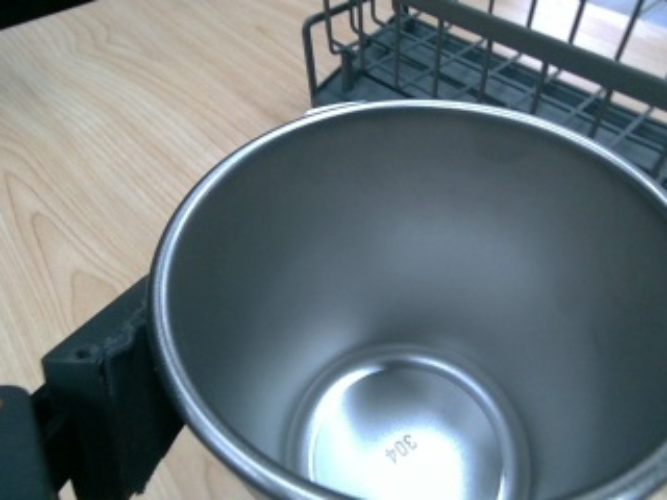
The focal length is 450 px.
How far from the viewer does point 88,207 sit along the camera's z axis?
27.5 cm

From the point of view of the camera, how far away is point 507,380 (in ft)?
0.343

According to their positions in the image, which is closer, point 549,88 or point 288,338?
point 288,338

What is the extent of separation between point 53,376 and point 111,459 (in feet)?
0.049

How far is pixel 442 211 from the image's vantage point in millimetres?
106

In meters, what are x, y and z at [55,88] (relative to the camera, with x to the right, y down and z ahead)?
(-0.210, -0.123, 0.365)

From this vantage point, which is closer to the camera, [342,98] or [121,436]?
[121,436]

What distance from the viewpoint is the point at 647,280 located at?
75 millimetres

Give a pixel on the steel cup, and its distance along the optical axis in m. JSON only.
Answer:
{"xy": [436, 313], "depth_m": 0.116}

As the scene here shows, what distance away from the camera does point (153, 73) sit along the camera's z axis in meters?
0.368

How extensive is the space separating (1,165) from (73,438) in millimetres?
310

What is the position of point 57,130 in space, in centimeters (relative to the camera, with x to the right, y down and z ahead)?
(-18.8, -8.2, 32.8)

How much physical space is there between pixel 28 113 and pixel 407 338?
0.349 m

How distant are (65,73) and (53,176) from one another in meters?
0.129

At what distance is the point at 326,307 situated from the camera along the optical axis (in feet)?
0.368

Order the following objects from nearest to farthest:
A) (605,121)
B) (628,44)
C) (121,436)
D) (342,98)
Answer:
(121,436) → (605,121) → (342,98) → (628,44)

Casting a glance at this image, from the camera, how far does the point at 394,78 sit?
276 mm

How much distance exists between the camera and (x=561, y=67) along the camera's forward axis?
159 millimetres
